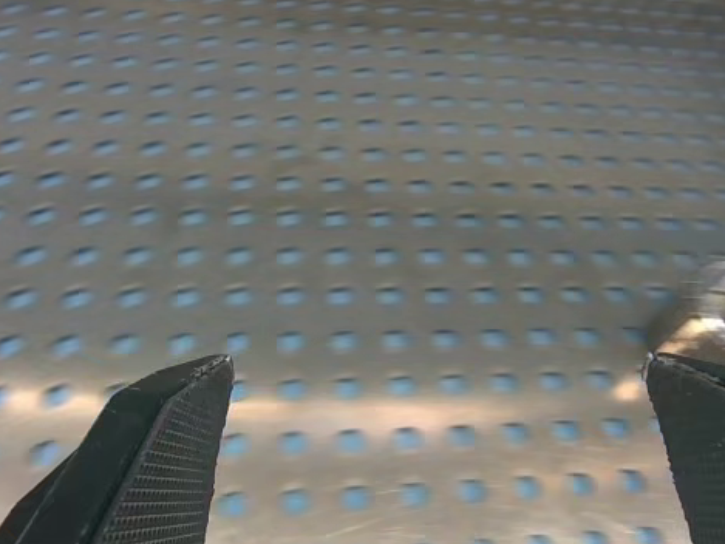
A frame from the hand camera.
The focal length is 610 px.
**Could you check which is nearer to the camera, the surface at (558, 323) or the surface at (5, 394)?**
The surface at (5, 394)

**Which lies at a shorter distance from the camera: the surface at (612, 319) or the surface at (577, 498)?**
The surface at (577, 498)

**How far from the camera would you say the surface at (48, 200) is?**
0.242 meters

